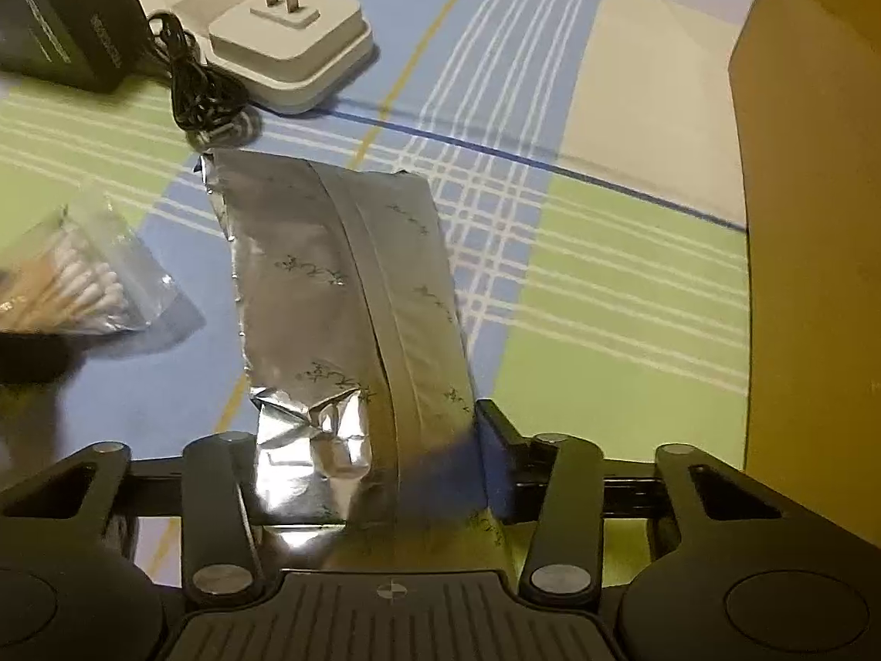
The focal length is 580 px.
I need the actual distance from the white plug adapter at [291, 45] to the cardboard box at [865, 167], not the on-screen one. Use a full sentence. From the white plug adapter at [291, 45] to the cardboard box at [865, 167] it is 215 mm.
Given the white plug adapter and the cardboard box at [865, 167], return the one farther from the camera. Use a full sentence. Of the white plug adapter and the cardboard box at [865, 167], the one farther from the camera is the white plug adapter.
How far does the camera sit from the black box at [46, 3]? Use a full sentence. Seen from the camera, the black box at [46, 3] lies at a depth of 200 mm.
Could you tell me the width of the silver foil packet? Use a full sentence. The width of the silver foil packet is 49 mm.
